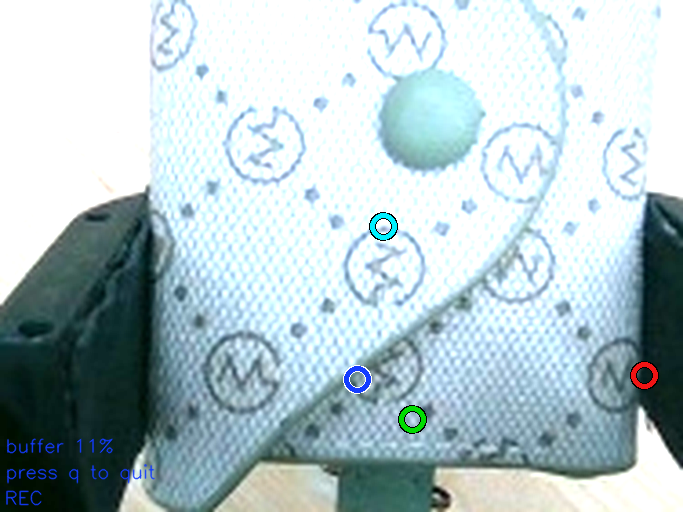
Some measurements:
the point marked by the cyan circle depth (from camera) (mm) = 85
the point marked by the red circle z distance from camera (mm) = 93
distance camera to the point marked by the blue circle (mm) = 88
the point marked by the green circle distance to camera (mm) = 89
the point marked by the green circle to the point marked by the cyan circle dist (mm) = 22
